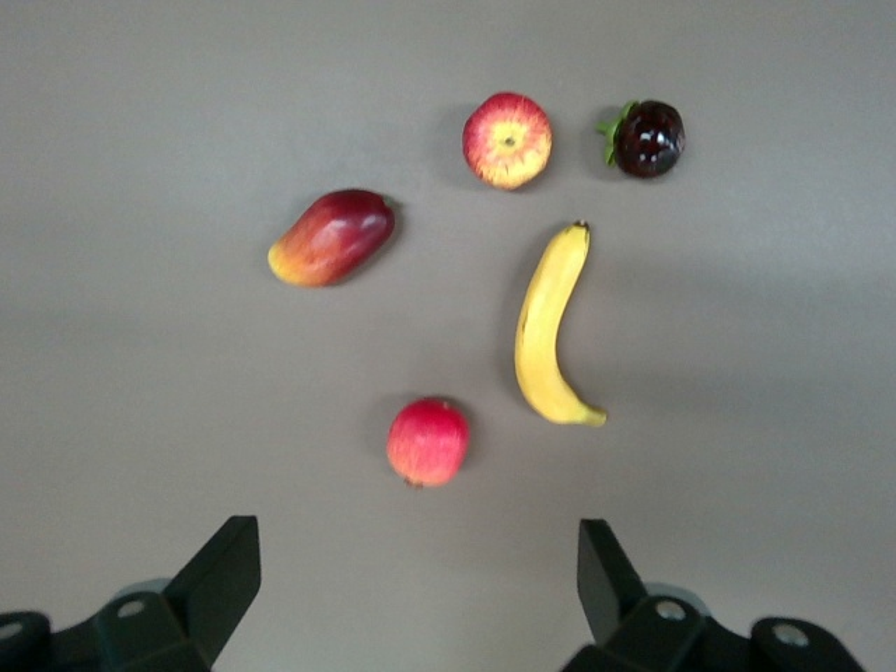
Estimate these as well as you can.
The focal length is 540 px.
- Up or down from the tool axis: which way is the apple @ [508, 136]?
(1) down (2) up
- 2
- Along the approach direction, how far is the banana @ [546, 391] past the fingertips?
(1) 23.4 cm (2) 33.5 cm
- 2
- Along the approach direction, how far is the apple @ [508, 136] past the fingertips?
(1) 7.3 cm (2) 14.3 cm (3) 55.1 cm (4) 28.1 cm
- 4
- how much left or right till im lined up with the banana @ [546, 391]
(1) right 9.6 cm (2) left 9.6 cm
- 1
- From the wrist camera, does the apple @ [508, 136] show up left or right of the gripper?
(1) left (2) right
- 2
